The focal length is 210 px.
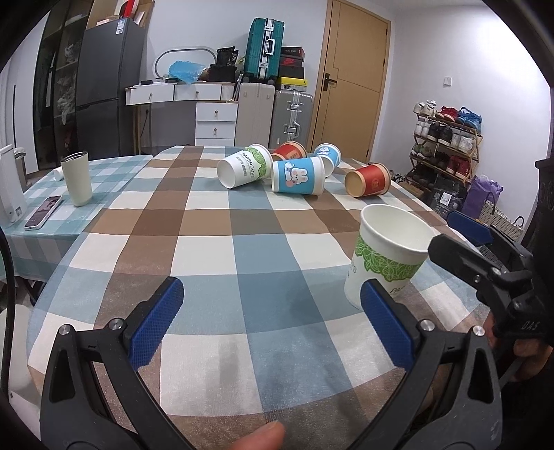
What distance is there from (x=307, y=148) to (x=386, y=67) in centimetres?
185.0

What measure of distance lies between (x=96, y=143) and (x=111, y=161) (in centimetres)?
116.3

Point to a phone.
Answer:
[43,212]

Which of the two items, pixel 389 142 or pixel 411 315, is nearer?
pixel 411 315

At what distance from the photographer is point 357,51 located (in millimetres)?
1989

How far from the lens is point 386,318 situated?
76 millimetres

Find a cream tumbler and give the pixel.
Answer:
(77, 178)

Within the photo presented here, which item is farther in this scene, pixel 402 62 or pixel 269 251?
pixel 402 62

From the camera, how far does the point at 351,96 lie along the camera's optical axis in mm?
2316

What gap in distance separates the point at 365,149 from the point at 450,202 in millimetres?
1818

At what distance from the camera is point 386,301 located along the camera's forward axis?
82mm

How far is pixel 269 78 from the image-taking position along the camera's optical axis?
63.14 inches

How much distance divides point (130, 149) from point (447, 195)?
279.6cm

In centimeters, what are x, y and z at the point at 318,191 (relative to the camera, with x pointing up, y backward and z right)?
(4.8, -35.8, 8.1)

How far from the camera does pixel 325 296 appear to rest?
7.25 inches

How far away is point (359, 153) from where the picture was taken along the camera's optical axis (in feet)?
9.150

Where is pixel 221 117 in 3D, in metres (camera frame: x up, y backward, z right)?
(0.853, -1.622, -0.423)

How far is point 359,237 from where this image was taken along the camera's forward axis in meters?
0.159
